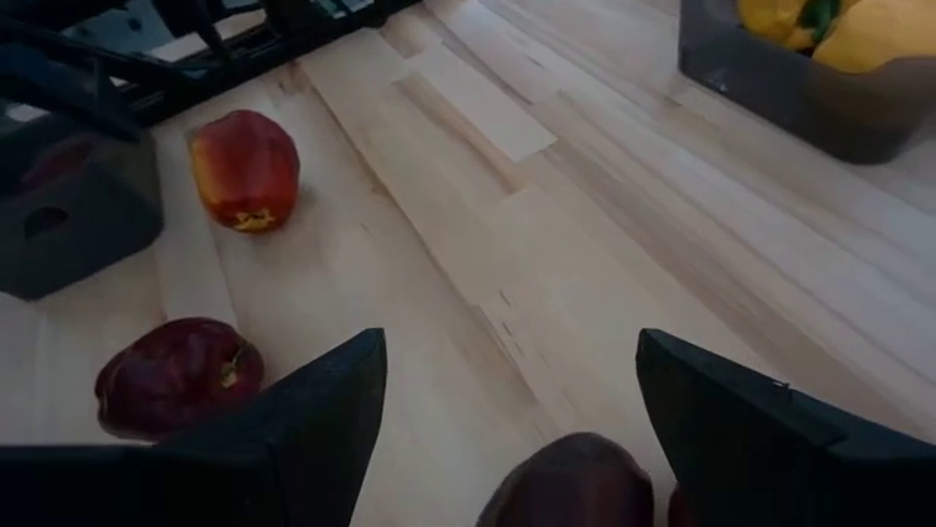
Compute the displacement from the fingertips to the dark basket near (856,114) in the end-effector frame.
Right by 22.6 cm / up by 4.2 cm / forward by 20.9 cm.
teleop check: sideways distance from claw to the red-maroon fruit near (186,372)?
Left by 15.7 cm.
Do you know how far the fingertips are from the pepper near (885,30)?
32.1 cm.
